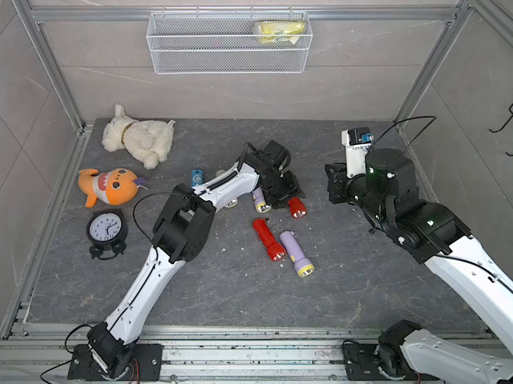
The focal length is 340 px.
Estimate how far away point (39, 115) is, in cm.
102.4
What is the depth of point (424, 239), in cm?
47.4
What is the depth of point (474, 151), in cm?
92.8
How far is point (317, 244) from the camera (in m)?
0.937
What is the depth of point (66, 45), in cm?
102.7
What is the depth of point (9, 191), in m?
0.873
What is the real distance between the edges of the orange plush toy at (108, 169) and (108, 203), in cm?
10.3
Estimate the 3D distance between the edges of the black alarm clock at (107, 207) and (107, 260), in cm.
14.3
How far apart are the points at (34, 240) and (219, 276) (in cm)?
56.6
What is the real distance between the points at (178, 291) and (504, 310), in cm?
65.5
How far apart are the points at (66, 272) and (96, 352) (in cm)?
29.7
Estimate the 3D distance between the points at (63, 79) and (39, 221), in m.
0.457
